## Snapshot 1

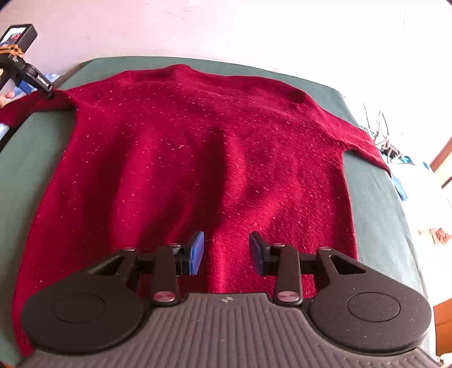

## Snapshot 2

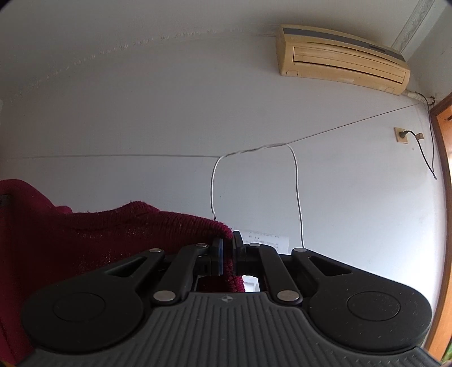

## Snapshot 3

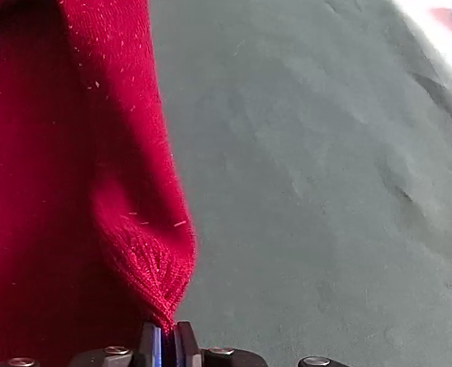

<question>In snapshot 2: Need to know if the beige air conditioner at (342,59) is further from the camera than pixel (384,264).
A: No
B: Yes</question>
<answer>B</answer>
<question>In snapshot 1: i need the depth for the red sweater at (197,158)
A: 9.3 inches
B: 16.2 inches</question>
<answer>A</answer>
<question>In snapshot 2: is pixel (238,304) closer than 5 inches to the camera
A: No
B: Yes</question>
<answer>B</answer>
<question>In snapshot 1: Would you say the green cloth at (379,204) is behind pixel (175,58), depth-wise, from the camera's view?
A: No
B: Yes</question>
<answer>A</answer>
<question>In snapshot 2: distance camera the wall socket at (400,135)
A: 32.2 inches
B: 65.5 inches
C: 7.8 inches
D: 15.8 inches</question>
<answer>A</answer>
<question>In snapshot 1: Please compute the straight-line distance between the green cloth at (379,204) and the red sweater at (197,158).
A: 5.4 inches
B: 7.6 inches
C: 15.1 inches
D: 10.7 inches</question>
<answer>D</answer>
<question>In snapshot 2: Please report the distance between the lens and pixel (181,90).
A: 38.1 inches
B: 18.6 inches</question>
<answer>A</answer>
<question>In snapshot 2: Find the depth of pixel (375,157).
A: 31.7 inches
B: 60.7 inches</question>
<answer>A</answer>
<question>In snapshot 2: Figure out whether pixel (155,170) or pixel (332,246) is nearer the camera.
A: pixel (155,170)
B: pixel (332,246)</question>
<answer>B</answer>
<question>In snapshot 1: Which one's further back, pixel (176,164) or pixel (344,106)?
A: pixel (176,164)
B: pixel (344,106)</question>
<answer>B</answer>
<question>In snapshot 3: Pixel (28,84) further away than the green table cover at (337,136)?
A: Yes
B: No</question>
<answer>A</answer>
